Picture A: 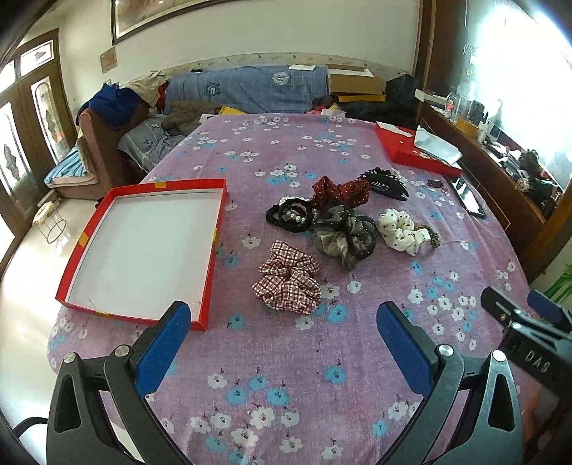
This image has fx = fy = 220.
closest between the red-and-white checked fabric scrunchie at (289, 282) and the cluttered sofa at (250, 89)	The red-and-white checked fabric scrunchie.
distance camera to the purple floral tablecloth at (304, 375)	20 centimeters.
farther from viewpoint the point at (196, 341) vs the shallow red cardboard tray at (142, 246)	The shallow red cardboard tray at (142, 246).
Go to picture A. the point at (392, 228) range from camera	31 centimeters.
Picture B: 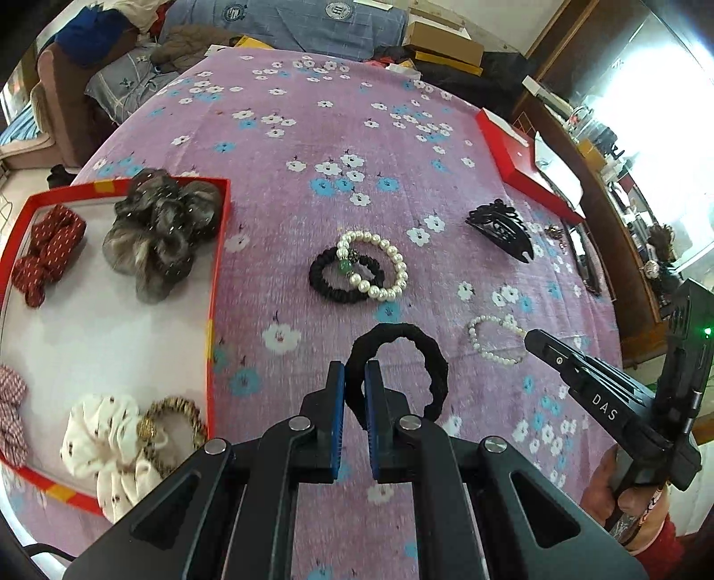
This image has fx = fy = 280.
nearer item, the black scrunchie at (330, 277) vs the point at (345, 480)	The point at (345, 480).
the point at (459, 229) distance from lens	30 centimeters.
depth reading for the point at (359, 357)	12 centimeters.
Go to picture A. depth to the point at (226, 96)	145 centimeters.
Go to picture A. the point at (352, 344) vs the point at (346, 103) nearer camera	The point at (352, 344).
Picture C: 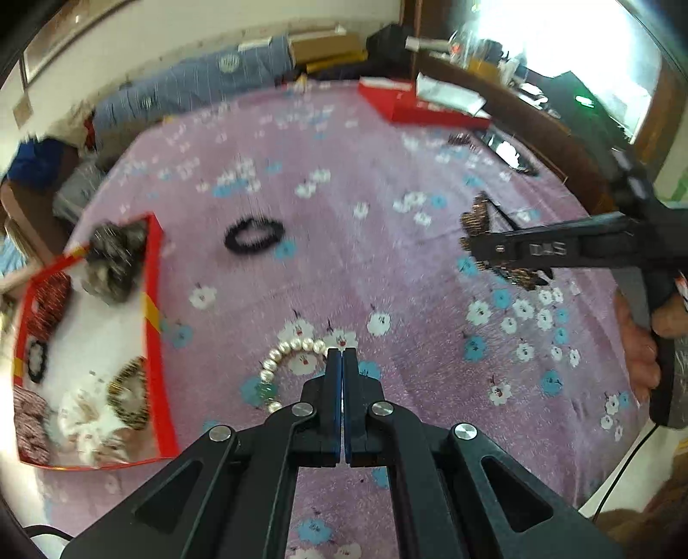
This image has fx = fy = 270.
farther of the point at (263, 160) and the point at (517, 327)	The point at (263, 160).
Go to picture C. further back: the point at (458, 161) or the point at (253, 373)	The point at (458, 161).
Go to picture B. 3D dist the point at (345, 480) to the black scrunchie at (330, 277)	16 centimeters.
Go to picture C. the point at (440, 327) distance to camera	20 centimeters.
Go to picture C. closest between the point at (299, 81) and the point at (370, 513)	The point at (370, 513).
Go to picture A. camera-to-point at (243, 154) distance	50 centimeters.
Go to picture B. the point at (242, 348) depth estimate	18 centimeters.
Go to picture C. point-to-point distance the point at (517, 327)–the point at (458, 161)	28 centimeters.
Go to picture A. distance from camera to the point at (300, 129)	61 centimeters.
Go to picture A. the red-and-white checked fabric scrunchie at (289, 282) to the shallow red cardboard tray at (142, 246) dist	24 centimeters.
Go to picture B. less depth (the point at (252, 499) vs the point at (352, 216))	The point at (252, 499).
